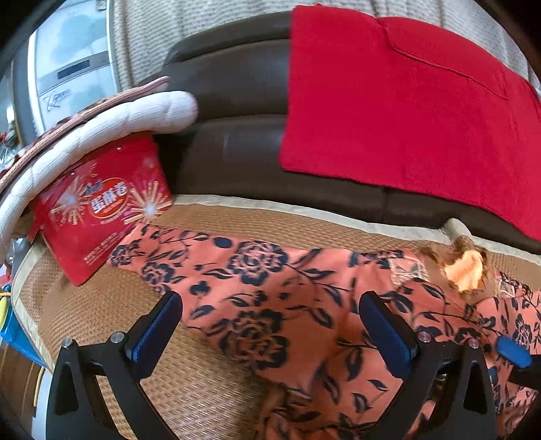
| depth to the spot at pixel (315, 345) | 15.9 centimeters |
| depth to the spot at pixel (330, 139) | 35.4 centimeters |
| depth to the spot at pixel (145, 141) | 35.0 centimeters |
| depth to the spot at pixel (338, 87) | 31.4 centimeters |
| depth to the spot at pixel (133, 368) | 5.1 centimeters |
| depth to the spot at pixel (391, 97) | 27.9 centimeters |
